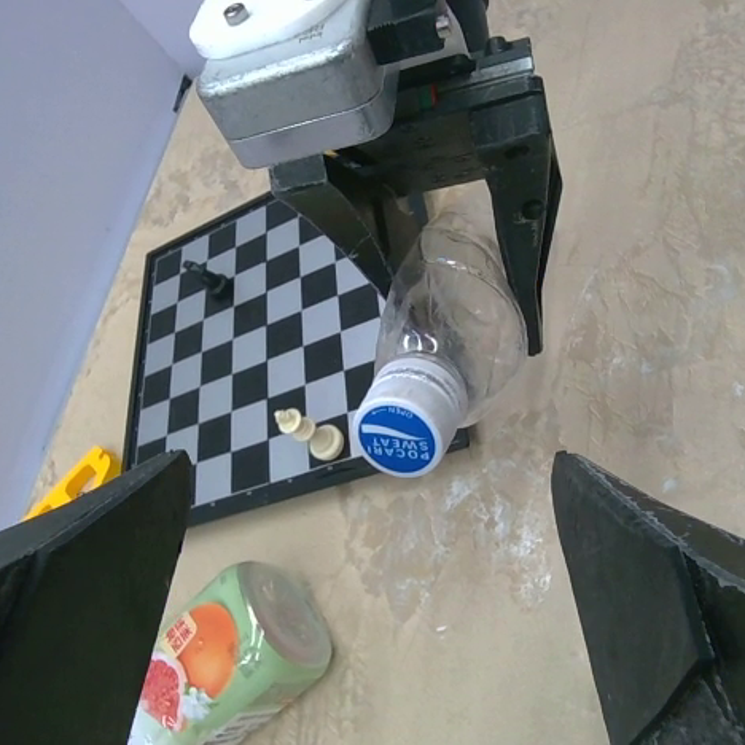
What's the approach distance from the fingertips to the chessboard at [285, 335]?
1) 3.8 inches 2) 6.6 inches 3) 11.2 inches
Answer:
3
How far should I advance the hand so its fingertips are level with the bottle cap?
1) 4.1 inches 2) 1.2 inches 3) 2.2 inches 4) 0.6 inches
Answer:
2
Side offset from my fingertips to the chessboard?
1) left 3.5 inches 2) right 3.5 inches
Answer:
1
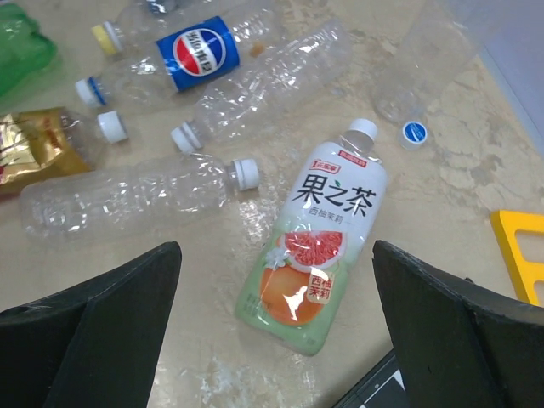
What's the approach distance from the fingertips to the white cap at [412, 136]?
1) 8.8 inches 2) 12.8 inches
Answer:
1
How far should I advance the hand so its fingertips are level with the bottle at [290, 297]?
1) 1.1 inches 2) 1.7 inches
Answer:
1
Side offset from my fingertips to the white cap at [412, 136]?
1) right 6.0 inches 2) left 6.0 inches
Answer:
1
